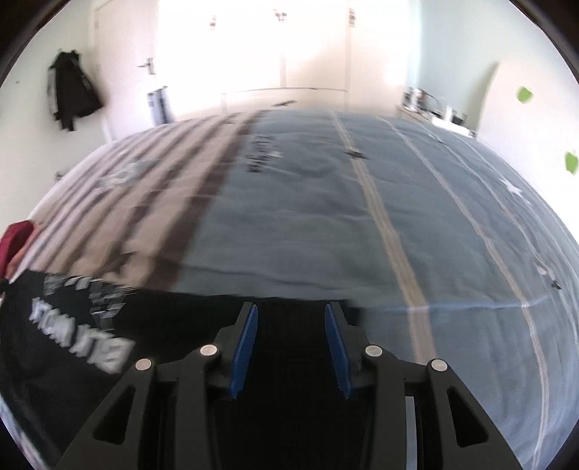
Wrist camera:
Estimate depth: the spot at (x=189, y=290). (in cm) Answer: Depth: 18.9 centimetres.
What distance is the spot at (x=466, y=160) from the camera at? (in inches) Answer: It's 17.1 inches away.
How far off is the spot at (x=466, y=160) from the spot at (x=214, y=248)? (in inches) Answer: It comes to 25.8 inches.
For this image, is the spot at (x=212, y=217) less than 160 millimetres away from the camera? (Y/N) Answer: N
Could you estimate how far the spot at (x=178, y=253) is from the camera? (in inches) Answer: Depth: 8.8 inches.
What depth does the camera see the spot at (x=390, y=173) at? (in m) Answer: Roughly 0.344 metres from the viewpoint.
